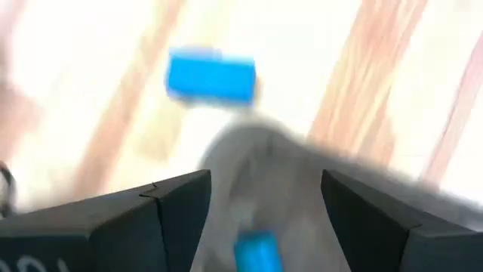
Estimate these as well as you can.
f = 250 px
need to line up on the blue block, how much each way
I need it in inches. Reply in plain English. Answer: The planar move that aligns the end effector with the blue block is 0.1 inches left and 2.9 inches down.
Please report the distance between the lens and the blue block. I need it in inches. Reply in plain English. Answer: From where the picture was taken, the blue block is about 6.6 inches away.
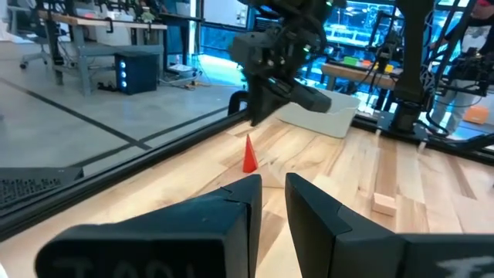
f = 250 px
Please report the distance between the lens and the small red wedge located at (248,155). I need it in inches. Reply in plain English. Answer: From where the picture was taken, the small red wedge located at (248,155) is about 17.1 inches away.
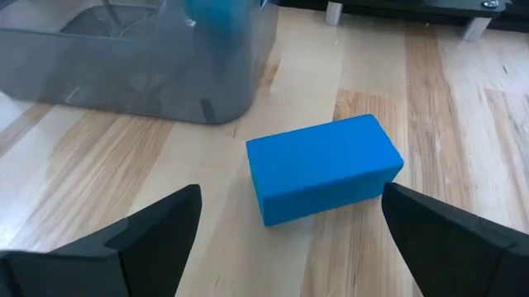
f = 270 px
Please report the distance between the lens and the blue rectangular block located at (321,165). I need it in inches. Reply in plain English. Answer: From where the picture was taken, the blue rectangular block located at (321,165) is about 4.2 inches away.
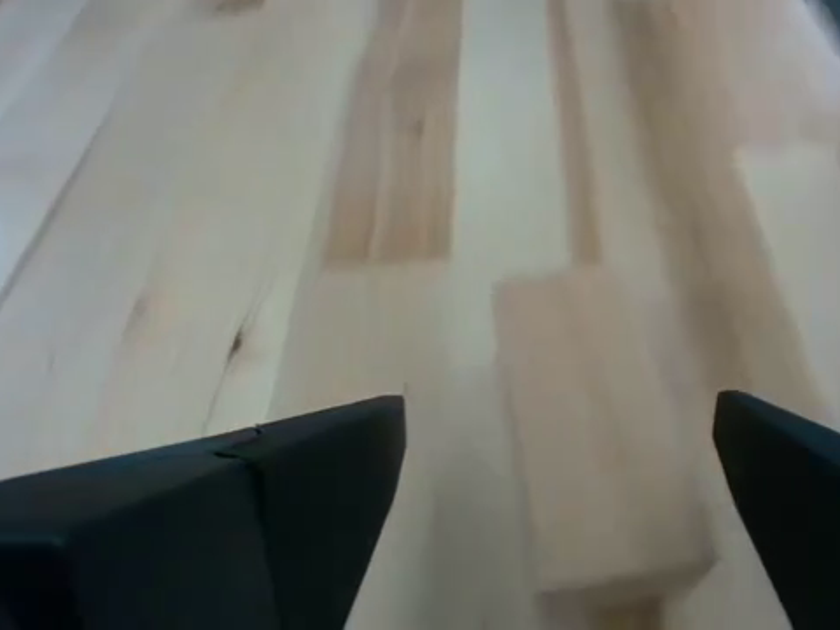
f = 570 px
Please report the distance between the lens and the plain wood block located at (602,436). I need it in inches. Reply in plain English. Answer: From where the picture was taken, the plain wood block located at (602,436) is about 5.0 inches away.
